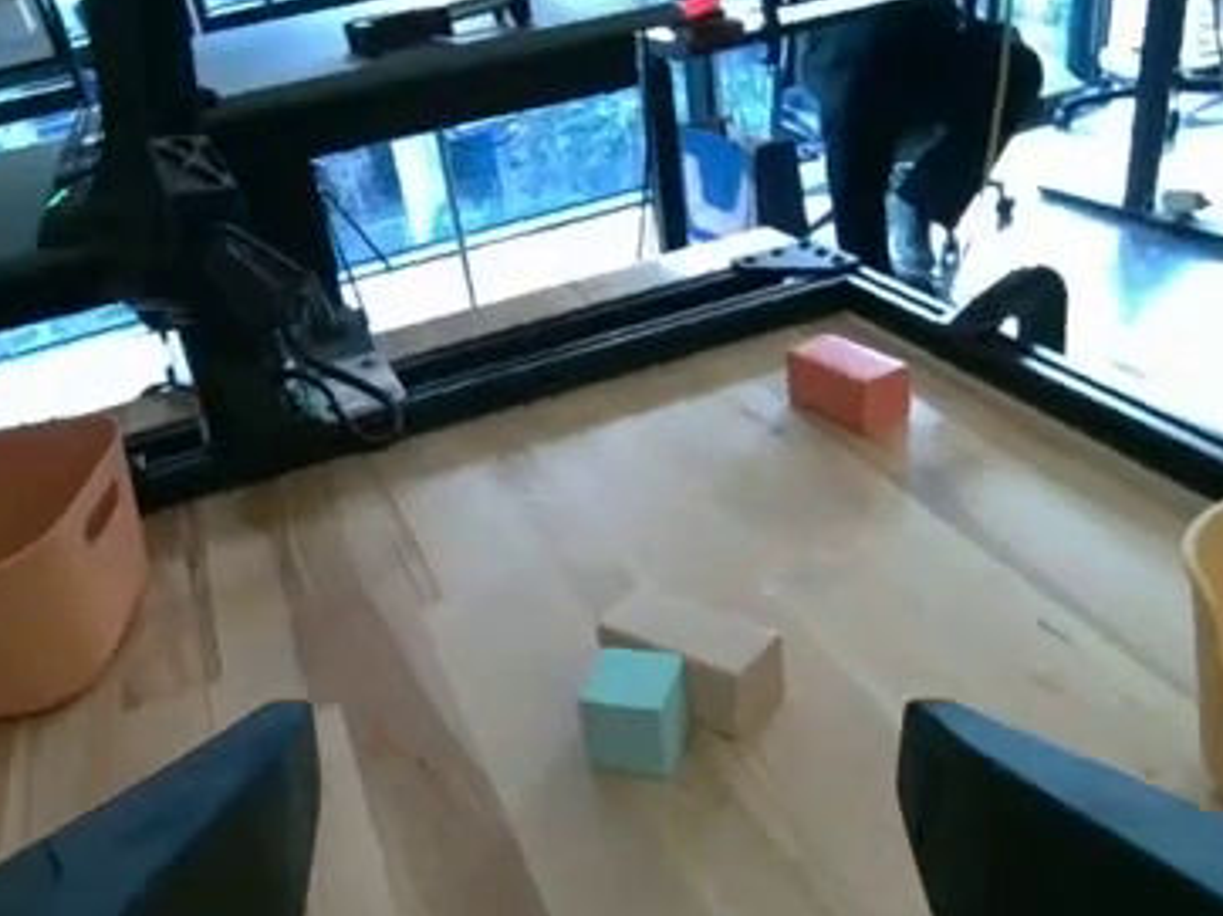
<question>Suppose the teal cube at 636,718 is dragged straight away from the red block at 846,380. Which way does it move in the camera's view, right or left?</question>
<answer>Left.</answer>
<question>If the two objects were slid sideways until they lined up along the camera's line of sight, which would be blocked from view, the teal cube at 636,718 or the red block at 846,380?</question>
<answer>The red block.</answer>
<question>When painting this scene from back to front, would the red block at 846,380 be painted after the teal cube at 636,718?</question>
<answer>No.</answer>
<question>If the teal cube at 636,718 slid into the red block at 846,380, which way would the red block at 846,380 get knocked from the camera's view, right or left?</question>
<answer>Right.</answer>
